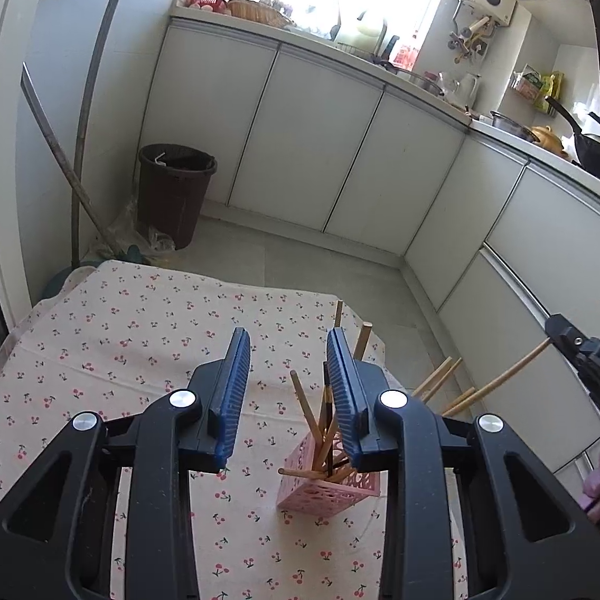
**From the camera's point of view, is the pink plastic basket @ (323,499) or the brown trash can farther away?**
the brown trash can

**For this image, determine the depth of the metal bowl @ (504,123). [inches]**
39.4 inches

